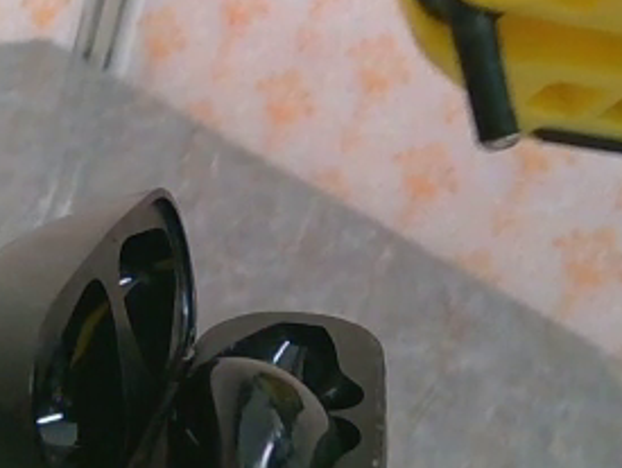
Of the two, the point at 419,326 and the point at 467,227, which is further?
the point at 467,227

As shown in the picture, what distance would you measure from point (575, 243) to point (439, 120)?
139 mm

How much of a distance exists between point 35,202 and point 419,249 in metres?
0.287

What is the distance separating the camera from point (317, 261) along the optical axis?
0.602 m

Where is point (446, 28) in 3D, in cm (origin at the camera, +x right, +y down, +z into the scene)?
(1.8, -2.8, 12.0)

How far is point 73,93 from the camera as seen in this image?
0.707 m

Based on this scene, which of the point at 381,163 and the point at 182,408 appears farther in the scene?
the point at 381,163

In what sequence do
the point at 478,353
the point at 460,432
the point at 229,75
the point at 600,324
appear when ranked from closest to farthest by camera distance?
the point at 460,432 → the point at 478,353 → the point at 600,324 → the point at 229,75

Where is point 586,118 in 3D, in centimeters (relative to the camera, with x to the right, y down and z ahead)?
(4.3, -1.8, 14.3)

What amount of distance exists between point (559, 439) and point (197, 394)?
1.565 feet

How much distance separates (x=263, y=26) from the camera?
76.9cm

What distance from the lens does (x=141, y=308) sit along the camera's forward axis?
9.1 cm

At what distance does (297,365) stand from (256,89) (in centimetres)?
70.7

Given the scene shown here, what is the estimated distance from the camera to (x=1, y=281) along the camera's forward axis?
72 mm

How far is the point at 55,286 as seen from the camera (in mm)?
69

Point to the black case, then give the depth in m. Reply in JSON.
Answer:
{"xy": [258, 464], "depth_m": 0.064}

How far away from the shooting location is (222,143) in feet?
2.369

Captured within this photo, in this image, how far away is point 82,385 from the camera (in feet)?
0.237
